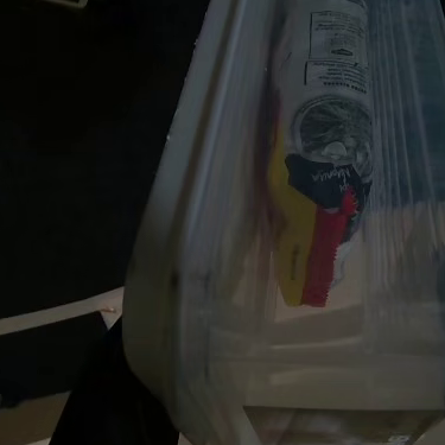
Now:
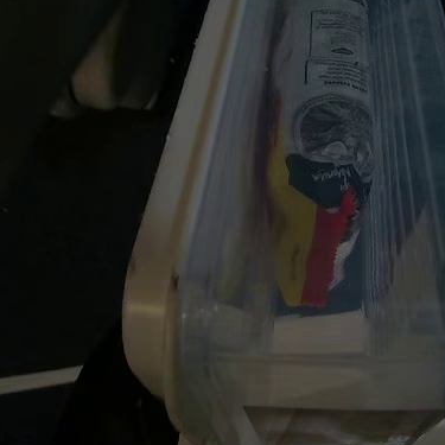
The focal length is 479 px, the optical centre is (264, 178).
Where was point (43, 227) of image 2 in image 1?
[12, 165]
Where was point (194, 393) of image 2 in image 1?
on the gripper
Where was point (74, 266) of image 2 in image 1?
[50, 204]
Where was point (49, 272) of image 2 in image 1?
[25, 212]
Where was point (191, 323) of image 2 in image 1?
on the gripper
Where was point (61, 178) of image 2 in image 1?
[22, 113]
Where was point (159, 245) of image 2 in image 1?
on the gripper
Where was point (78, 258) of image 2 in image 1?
[53, 195]
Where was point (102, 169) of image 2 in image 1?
[64, 99]
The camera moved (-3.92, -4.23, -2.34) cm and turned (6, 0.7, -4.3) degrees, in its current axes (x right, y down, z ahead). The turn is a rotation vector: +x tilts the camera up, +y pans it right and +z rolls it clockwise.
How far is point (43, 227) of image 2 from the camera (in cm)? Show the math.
Match in image 1: (12, 165)
Lens distortion: small
With the camera's turn undone = (12, 165) rotated by (-6, -0.7, 4.3) degrees = (4, 196)
Parallax in x = 4 - 43 = -39 px
Pixels from centre = 4 - 264 = -260 px
Depth = (focal length * move right - pixels from centre * move ahead) / parallax = (479 * (-3.92) - (-260) * (-2.34)) / (-39) = (-1877.68 - 608.4) / (-39) = -2486.08 / (-39) = 63.7 cm
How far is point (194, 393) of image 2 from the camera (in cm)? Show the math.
Match in image 1: it moves with the camera, so can't triangulate
Depth by eye ≈ 7.1 cm
